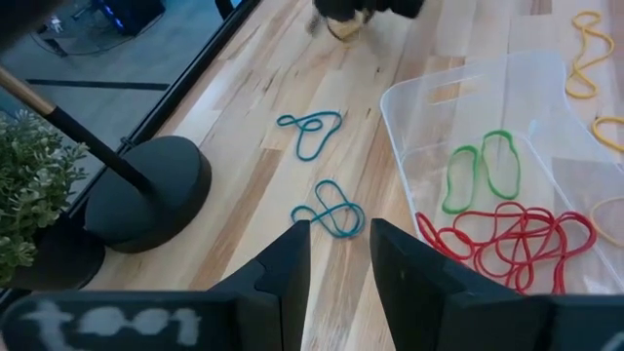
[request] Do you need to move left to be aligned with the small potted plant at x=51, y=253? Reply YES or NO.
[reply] YES
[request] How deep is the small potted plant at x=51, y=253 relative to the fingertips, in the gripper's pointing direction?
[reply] 15.7 cm
